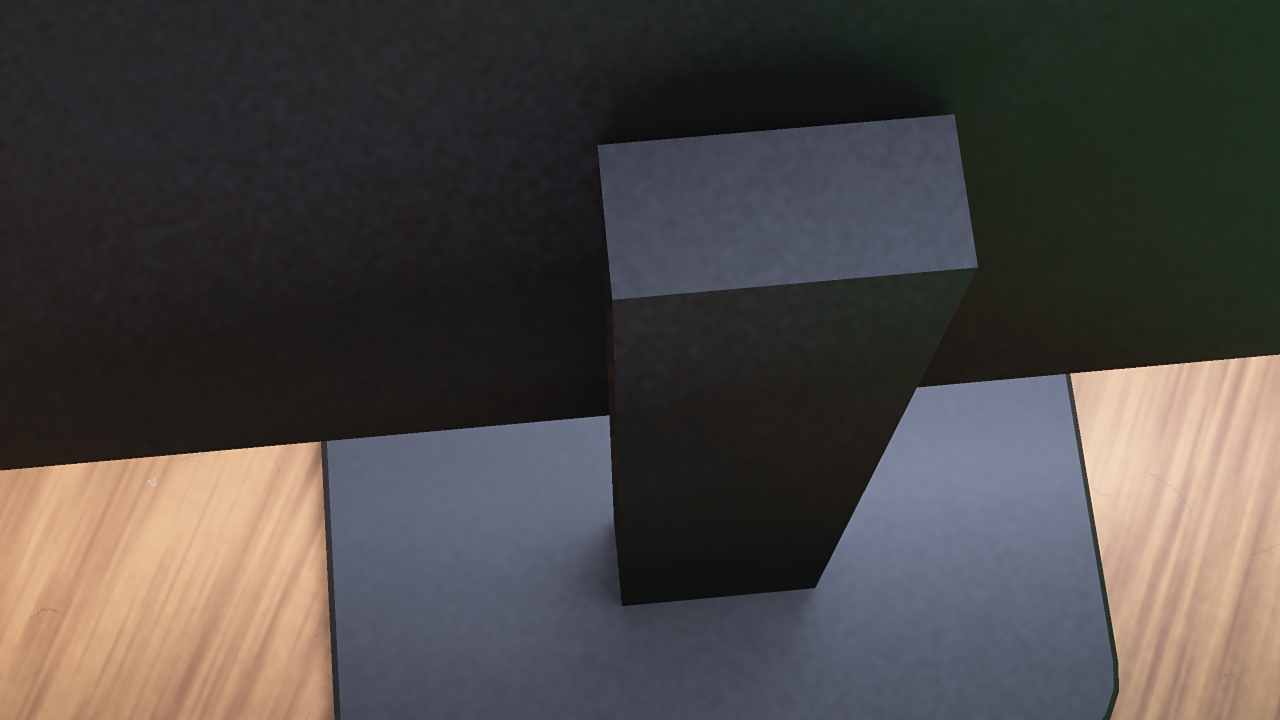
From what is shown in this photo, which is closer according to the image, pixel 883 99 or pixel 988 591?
pixel 883 99

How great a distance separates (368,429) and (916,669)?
185 mm

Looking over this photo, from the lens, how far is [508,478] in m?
0.558

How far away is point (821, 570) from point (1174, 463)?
0.121 meters

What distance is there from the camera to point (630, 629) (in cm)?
54.5

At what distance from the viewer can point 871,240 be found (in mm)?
292

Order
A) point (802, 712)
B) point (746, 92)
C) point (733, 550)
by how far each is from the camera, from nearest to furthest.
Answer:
point (746, 92) → point (733, 550) → point (802, 712)

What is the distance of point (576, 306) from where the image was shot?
37.4cm

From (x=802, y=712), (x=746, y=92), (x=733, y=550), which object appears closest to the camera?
(x=746, y=92)

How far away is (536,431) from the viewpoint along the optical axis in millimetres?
562

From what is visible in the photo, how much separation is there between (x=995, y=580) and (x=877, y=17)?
311 millimetres

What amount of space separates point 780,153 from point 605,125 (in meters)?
0.027

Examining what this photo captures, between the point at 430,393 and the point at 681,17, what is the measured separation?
0.576ft

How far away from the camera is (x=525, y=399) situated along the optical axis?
0.432m

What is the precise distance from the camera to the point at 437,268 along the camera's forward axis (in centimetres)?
34.6

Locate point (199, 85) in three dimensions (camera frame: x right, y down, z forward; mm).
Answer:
(-61, -38, 267)

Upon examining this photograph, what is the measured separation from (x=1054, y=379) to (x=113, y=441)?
0.274 metres

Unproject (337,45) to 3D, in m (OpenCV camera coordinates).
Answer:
(-0.040, -0.042, 0.260)

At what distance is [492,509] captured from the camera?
0.555 meters

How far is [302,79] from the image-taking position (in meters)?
0.268

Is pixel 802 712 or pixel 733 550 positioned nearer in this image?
pixel 733 550

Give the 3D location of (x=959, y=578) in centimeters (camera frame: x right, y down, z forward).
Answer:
(9.1, 6.2, 55.0)
